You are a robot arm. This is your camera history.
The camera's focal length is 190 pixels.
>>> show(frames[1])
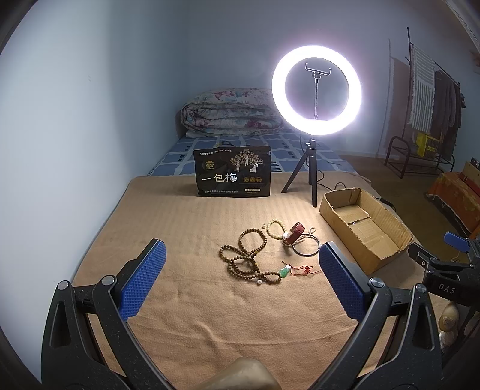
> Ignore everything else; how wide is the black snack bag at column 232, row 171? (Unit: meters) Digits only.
0.160
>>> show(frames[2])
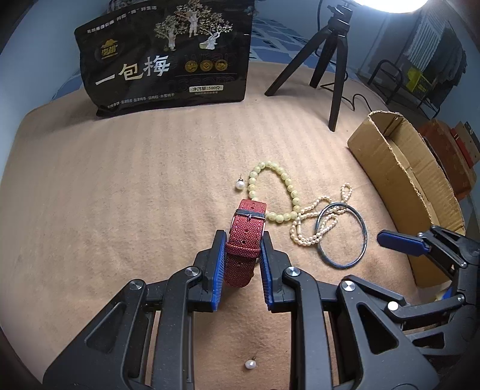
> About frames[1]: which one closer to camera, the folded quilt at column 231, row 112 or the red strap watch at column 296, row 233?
red strap watch
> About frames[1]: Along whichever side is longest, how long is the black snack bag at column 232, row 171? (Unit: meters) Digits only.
0.235
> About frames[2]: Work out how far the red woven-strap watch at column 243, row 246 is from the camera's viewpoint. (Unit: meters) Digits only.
0.103
